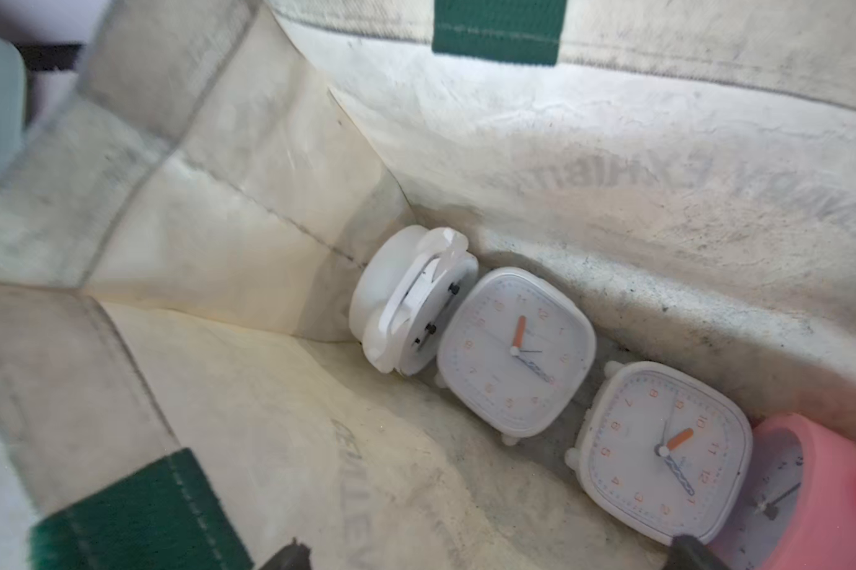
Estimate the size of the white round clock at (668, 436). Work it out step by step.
Real size ≈ 9.1 cm
Edges: (628, 525), (695, 379)
Size in pixels = √((695 − 628)² + (525 − 379)²) = 161 px
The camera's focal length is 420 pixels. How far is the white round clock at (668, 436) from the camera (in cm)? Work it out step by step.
Depth = focal length × real size ÷ size in pixels = 420 × 9.1 ÷ 161 = 23.7 cm
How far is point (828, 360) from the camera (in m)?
0.211
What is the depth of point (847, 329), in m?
0.190
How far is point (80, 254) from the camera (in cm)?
12.9
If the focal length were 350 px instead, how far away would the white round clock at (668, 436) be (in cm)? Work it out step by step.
Depth = focal length × real size ÷ size in pixels = 350 × 9.1 ÷ 161 = 19.8 cm
